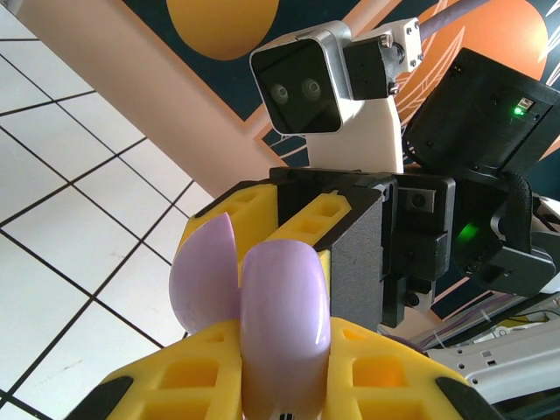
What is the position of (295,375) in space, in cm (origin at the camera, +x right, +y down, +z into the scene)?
(0.3, 3.2, 6.8)

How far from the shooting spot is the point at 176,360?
0.227 feet

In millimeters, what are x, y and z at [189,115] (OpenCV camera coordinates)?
(-156, -169, 608)

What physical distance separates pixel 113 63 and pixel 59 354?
490mm

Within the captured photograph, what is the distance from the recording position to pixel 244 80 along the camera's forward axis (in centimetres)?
57.5

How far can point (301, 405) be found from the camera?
0.229 ft

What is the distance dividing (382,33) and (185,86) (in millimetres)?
511

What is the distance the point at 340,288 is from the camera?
0.112m

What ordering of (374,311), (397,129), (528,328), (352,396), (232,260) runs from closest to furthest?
(352,396) < (232,260) < (374,311) < (397,129) < (528,328)

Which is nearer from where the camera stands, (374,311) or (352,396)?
(352,396)

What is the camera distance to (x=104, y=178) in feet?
1.406

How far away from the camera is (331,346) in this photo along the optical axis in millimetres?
74

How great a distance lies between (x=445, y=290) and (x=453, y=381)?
28.39 inches

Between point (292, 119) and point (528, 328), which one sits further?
point (528, 328)

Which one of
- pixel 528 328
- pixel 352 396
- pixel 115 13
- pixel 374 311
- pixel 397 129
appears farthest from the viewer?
pixel 115 13

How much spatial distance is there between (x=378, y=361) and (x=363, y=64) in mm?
114

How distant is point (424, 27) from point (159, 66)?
51.8 cm

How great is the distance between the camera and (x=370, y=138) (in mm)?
161

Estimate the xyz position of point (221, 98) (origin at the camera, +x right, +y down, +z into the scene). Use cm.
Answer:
(-9.7, -19.4, 59.1)

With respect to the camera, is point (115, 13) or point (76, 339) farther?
point (115, 13)

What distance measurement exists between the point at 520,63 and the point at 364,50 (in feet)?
1.755

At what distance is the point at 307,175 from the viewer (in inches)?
6.69

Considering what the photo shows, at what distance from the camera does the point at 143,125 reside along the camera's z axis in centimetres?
61.9
